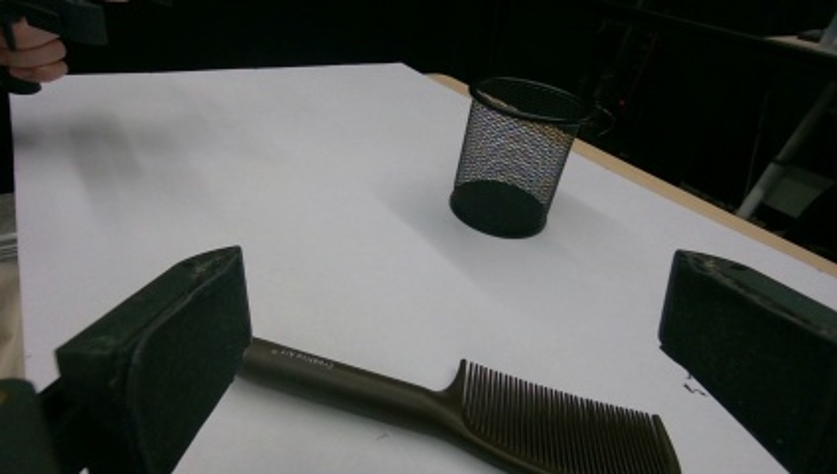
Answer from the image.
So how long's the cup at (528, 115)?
approx. 12.6cm

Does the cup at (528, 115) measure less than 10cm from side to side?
yes

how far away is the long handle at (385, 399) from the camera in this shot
approx. 19.2cm

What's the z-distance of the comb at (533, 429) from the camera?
approx. 19.5cm

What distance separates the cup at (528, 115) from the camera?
approx. 27.7cm

